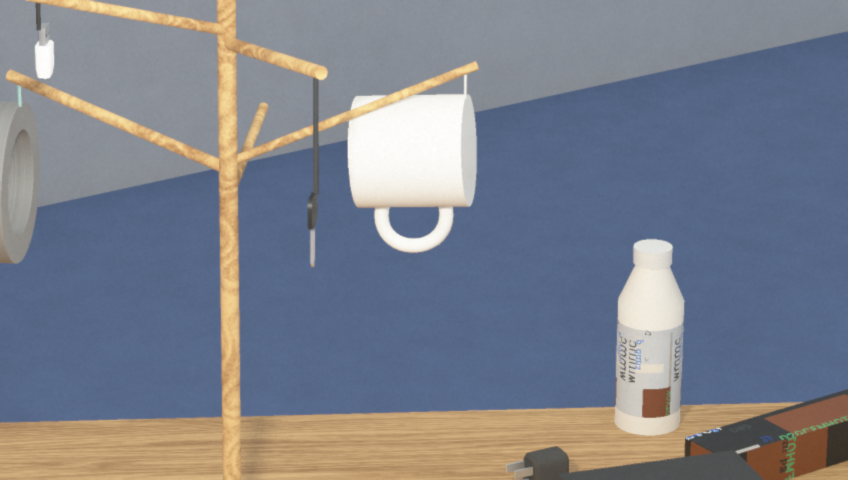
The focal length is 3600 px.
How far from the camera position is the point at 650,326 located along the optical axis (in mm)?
2791

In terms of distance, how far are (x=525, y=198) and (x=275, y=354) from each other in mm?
657

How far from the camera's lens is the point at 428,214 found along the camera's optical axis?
5.030 metres

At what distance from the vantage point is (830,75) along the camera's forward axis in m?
5.610

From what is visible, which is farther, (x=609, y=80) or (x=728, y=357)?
(x=609, y=80)

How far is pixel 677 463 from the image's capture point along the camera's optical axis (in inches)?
102.10

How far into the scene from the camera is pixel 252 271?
4.825 meters

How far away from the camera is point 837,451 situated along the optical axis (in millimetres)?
2772

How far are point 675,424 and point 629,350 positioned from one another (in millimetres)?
76

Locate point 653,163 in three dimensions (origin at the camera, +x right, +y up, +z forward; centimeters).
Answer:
(33.3, 11.1, 523.1)

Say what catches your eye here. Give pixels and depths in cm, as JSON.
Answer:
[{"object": "mug", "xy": [413, 161], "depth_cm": 247.5}, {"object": "USB stick", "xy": [44, 53], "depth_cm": 231.7}]

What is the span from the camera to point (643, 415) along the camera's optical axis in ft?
9.248

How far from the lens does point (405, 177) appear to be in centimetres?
248.0

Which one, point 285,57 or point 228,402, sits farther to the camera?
point 228,402

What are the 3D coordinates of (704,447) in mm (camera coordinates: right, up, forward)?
(212, -157, 2718)

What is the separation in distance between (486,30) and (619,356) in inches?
102.87

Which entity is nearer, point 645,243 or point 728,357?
point 645,243

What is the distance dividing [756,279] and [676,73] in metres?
0.859
